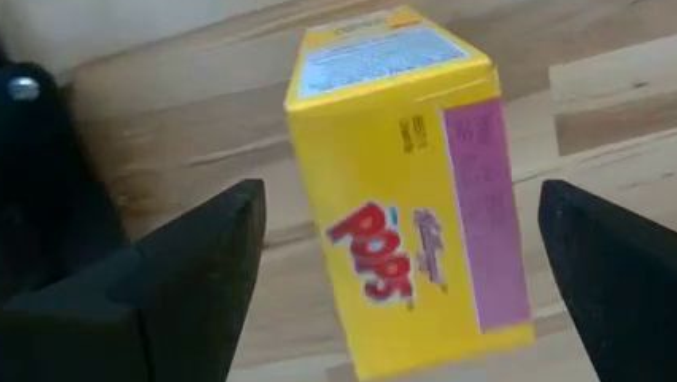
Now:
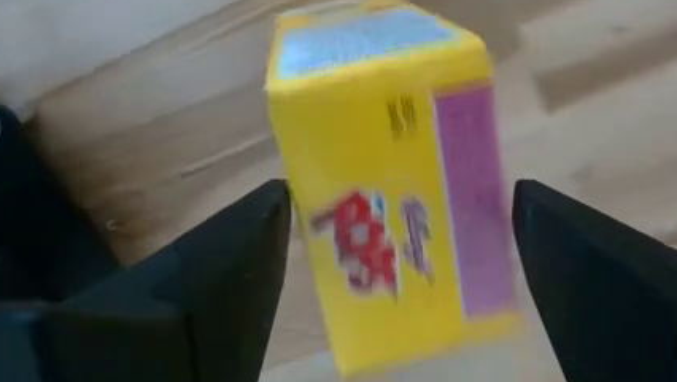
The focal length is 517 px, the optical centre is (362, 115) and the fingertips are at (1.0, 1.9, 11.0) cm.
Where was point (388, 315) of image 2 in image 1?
[405, 324]
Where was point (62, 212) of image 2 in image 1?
[81, 180]
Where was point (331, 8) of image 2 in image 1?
[359, 24]
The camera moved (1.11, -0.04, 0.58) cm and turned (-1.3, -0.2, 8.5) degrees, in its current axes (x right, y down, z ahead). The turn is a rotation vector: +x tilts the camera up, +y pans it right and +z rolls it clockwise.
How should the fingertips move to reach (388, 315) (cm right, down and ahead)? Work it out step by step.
Match in image 1: (405, 324)
Lens distortion: small
With the camera's turn undone = (405, 324) rotated by (1.3, 0.2, -8.5) degrees = (436, 302)
Disparity in x = 436 - 388 = 48 px
Pixels from centre = 436 - 362 = 74 px
Depth = (focal length × move right - pixels from centre × move ahead) / disparity = (517 × 1.11 - 74 × 0.58) / 48 = (573.87 - 42.92) / 48 = 530.95 / 48 = 11.1 cm
Right of the camera = (x - centre x) × depth / focal length = (388 - 362) × 11.1 / 517 = 0.6 cm
Down from the camera = (y - centre y) × depth / focal length = (315 - 115) × 11.1 / 517 = 4.3 cm
From the fingertips = (right, down, depth) - fingertips = (0.6, 4.3, 11.1) - (1.0, 1.9, 11.0) = (-0.4, 2.4, 0.1) cm
Between the fingers? no
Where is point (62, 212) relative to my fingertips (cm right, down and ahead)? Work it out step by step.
Match in image 1: (81, 180)
Lens distortion: small
With the camera's turn undone = (81, 180) rotated by (1.3, 0.2, -8.5) degrees = (96, 208)
Disparity in x = 96 - 62 = 34 px
Pixels from centre = 96 - 362 = -266 px
Depth = (focal length × move right - pixels from centre × move ahead) / disparity = (517 × 1.11 - (-266) × 0.58) / 34 = (573.87 - (-154.28)) / 34 = 728.15 / 34 = 21.4 cm
Right of the camera = (x - centre x) × depth / focal length = (62 - 362) × 21.4 / 517 = -12.4 cm
Down from the camera = (y - centre y) × depth / focal length = (212 - 115) × 21.4 / 517 = 4.0 cm
From the fingertips = (right, down, depth) - fingertips = (-12.4, 4.0, 21.4) - (1.0, 1.9, 11.0) = (-13.4, 2.1, 10.4) cm
Between the fingers? no
